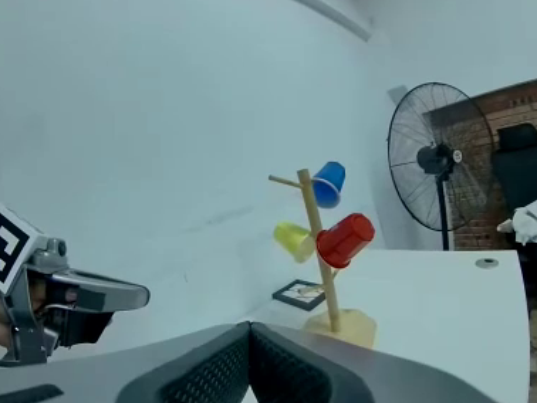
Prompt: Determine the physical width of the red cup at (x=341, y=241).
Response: Looks like 5.5 centimeters.

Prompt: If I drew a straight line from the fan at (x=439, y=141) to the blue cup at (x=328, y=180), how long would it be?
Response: They're about 103.2 centimeters apart.

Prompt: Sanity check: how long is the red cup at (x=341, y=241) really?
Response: around 9.3 centimeters

